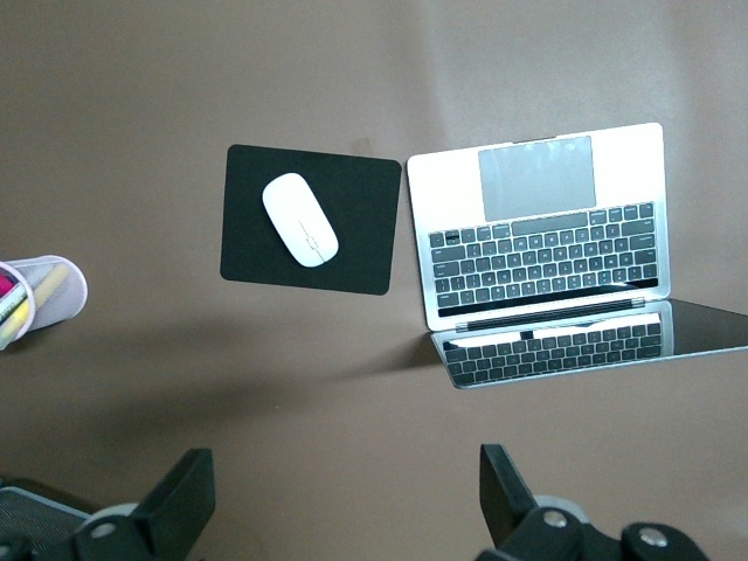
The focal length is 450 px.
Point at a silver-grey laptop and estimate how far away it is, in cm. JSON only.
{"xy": [541, 234], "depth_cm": 54.0}
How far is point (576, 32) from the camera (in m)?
0.52
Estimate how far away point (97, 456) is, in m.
0.58
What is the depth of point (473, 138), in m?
0.53
